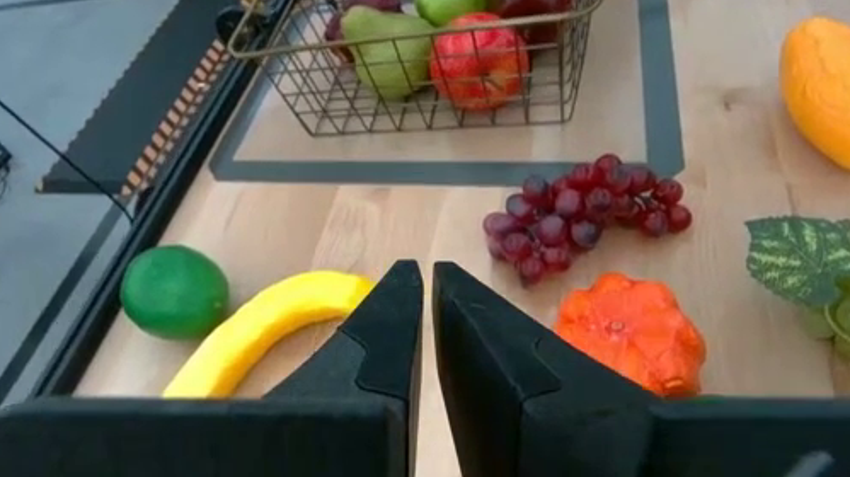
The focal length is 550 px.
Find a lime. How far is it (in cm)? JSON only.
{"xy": [174, 287], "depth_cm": 38.1}
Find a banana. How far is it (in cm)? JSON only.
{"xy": [319, 295], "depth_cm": 37.7}
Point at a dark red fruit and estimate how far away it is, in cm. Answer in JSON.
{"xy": [666, 193], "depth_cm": 36.0}
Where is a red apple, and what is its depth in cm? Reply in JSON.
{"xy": [484, 80], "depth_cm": 43.5}
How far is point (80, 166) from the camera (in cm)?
212.6
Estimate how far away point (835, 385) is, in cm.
28.5
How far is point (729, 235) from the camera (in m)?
0.353
